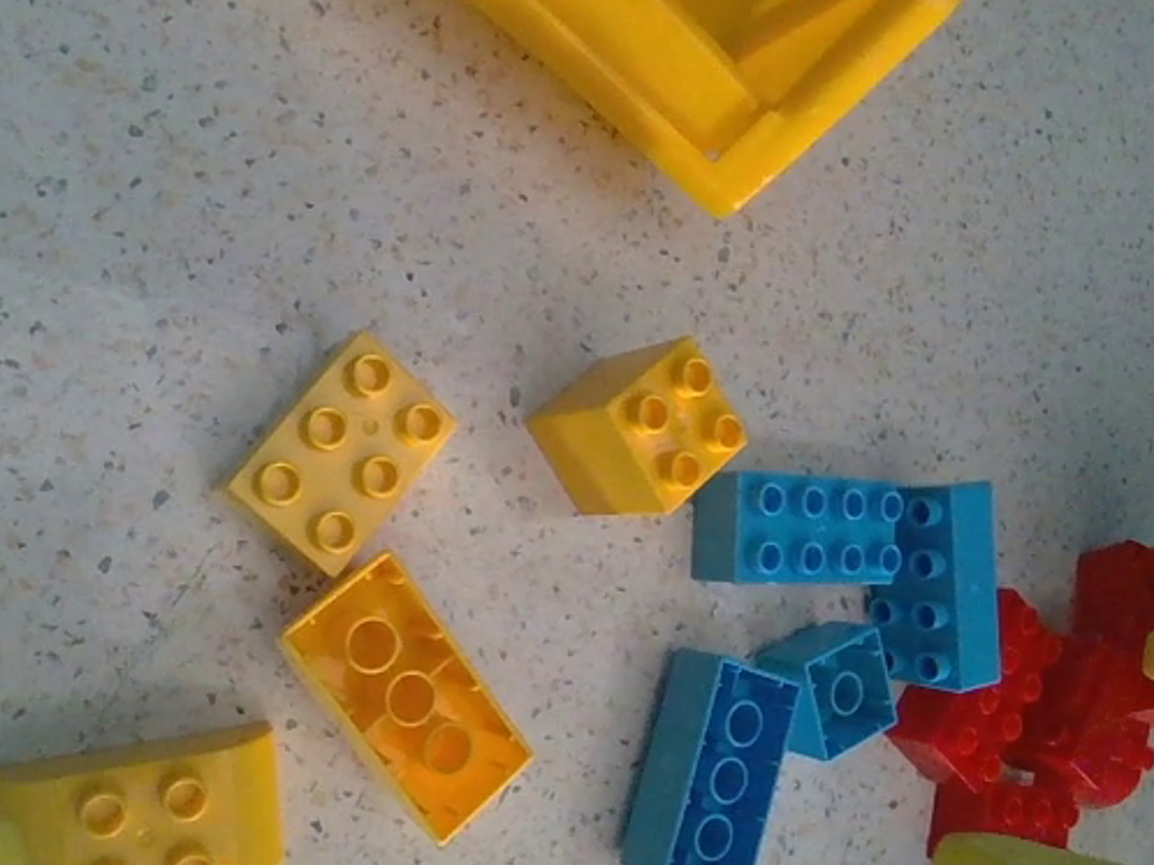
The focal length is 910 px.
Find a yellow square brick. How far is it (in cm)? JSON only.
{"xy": [330, 474], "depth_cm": 19.9}
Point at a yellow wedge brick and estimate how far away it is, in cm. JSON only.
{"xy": [144, 829], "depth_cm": 18.4}
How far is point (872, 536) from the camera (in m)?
0.273
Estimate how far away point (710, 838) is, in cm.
24.9
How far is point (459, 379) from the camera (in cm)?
23.4
